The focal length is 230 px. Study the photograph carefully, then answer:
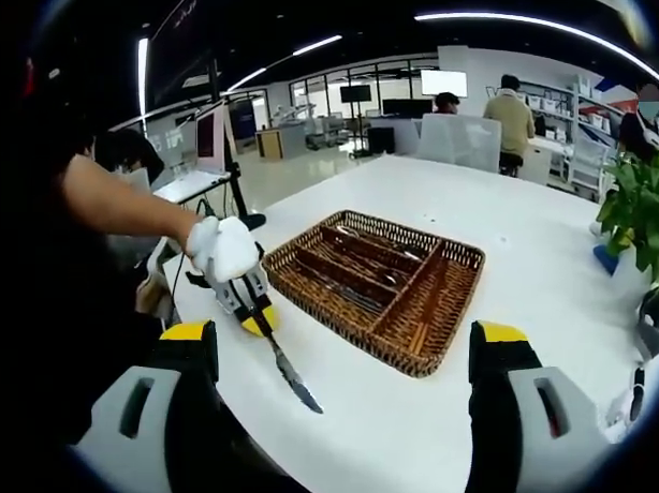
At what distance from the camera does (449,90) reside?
2.177 m

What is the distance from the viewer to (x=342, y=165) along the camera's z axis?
12.838ft

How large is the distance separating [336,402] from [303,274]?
259 mm

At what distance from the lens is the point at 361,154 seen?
442.1 centimetres

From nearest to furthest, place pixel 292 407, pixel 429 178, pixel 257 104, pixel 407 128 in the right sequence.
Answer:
pixel 292 407, pixel 429 178, pixel 407 128, pixel 257 104

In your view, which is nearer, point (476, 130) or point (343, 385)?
point (343, 385)

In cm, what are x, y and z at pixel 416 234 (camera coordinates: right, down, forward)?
(18.0, -2.4, 44.5)

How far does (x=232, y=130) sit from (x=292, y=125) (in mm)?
1985

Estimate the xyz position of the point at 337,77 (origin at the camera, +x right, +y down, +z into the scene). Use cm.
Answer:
(17.5, -462.4, 499.6)

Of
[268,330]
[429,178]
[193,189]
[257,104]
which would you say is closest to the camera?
[268,330]

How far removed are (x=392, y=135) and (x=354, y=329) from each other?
471.5cm

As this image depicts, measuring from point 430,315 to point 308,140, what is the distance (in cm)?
547.3

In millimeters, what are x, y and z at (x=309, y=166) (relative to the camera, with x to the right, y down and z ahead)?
(-388, -1526, 4161)

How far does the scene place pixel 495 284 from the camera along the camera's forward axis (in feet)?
1.115

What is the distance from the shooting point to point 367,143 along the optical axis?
449.4cm

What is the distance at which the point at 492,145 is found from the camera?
2.662 ft

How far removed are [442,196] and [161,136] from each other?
6.751m

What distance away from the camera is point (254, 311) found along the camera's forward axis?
0.318m

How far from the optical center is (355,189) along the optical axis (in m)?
0.806

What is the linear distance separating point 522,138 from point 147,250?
2.937 m

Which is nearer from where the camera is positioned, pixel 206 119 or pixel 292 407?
pixel 292 407

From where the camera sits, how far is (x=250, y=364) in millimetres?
295

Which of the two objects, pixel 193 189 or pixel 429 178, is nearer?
pixel 193 189
